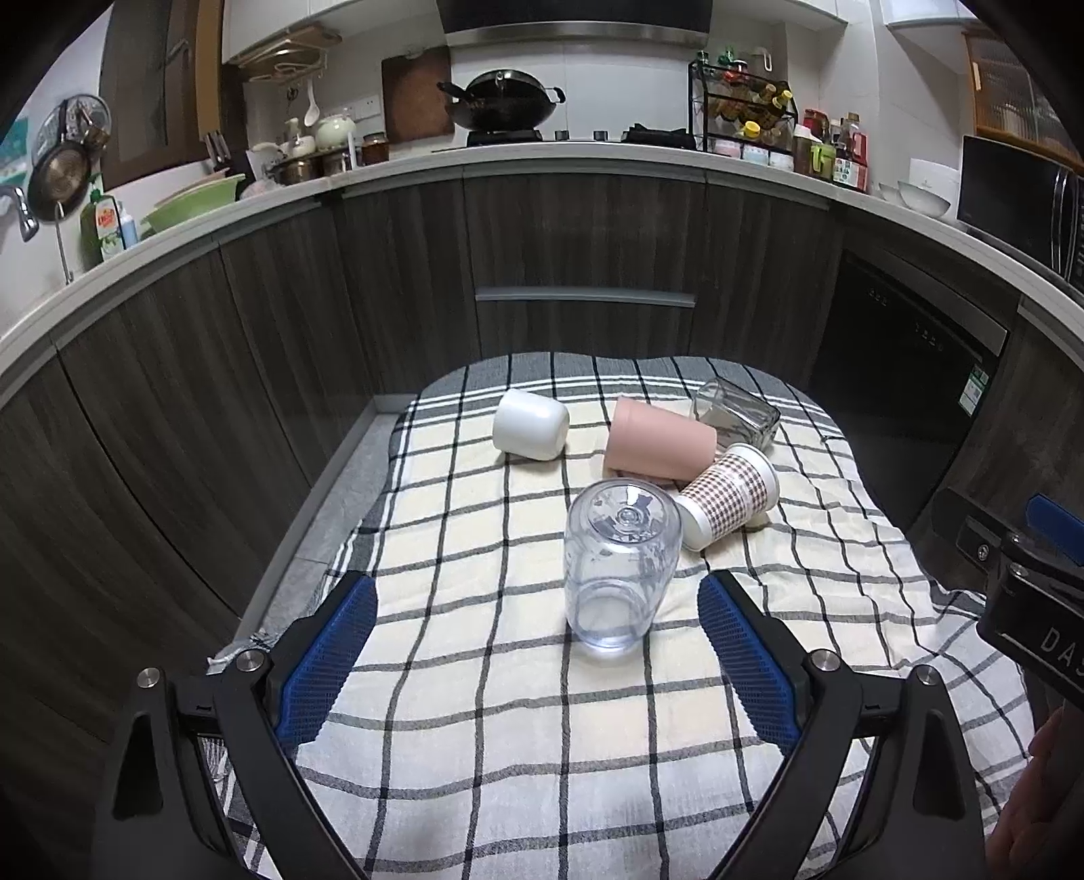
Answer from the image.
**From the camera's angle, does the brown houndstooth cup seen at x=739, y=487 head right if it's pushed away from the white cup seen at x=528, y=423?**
yes

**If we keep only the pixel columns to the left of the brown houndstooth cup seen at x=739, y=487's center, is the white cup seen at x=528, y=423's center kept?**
yes

